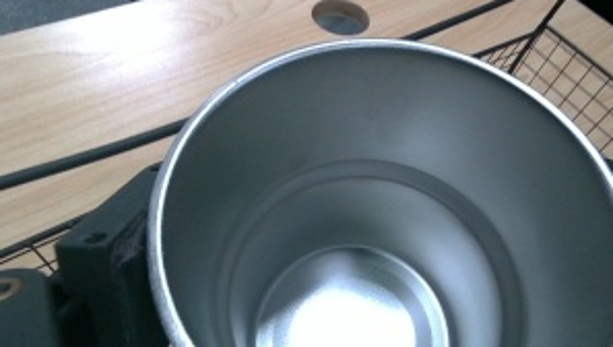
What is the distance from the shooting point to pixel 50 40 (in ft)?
1.103

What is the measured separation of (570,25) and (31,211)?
0.466m

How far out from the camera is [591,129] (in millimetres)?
332

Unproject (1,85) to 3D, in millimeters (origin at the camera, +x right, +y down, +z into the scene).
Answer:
(-193, -55, 309)

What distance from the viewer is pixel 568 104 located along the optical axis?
348mm

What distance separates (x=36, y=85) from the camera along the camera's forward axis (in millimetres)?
311

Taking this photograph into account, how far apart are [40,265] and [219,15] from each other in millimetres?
223

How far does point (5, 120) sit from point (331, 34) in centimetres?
23.2

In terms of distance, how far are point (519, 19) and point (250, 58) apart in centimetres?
25.9

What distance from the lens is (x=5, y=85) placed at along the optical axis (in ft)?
1.016

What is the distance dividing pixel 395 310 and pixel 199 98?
0.242 m

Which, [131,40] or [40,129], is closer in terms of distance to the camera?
[40,129]

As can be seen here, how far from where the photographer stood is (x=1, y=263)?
0.799 ft

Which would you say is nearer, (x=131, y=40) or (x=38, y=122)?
(x=38, y=122)

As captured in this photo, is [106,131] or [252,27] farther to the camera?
[252,27]

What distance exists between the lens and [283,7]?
0.384m

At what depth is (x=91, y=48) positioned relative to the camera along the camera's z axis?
0.335 m

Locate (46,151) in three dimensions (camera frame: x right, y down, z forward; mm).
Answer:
(-152, -13, 282)

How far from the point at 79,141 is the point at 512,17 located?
0.377 meters

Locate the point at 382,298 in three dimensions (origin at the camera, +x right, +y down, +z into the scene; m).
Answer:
(0.020, 0.032, 0.112)

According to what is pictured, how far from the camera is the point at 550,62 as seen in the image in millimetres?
374
